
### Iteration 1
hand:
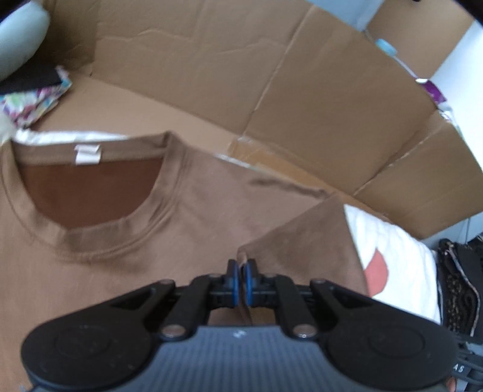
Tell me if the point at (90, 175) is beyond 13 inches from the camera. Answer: no
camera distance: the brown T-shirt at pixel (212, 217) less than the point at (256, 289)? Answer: no
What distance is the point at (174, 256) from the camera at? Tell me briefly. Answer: Roughly 6.7 inches.

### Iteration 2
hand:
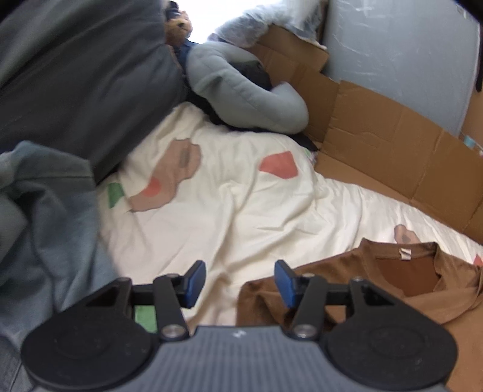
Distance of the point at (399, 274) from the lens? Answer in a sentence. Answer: Its depth is about 10.3 inches.
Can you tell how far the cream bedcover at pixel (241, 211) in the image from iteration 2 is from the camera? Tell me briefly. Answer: Approximately 12.2 inches.

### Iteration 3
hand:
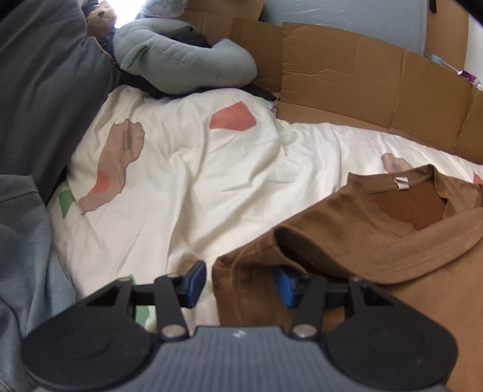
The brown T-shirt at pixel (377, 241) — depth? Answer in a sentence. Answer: It's 8.0 inches away.

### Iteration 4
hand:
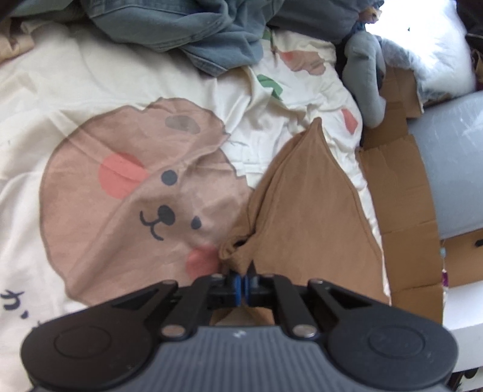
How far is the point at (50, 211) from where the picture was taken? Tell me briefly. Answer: Roughly 4.0 inches from the viewpoint.
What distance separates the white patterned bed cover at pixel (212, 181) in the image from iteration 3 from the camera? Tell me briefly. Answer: Looks like 9.9 inches.
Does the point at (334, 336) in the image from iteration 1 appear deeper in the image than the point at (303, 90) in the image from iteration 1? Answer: no
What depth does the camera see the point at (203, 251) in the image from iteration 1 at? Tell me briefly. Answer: 7.2 inches or so.
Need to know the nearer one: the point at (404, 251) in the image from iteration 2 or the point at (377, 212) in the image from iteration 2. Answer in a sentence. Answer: The nearer one is the point at (404, 251) in the image from iteration 2.
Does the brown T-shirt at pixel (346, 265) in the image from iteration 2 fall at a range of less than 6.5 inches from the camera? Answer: no
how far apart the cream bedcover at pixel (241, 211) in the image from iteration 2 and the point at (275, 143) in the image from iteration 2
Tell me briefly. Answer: Roughly 5.9 inches in a straight line.
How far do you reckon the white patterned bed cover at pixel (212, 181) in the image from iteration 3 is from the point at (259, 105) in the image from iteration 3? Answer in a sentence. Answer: I'd say 6.8 inches.
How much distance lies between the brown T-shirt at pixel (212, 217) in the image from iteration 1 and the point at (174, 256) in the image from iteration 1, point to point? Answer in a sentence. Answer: That's roughly 2.0 inches.
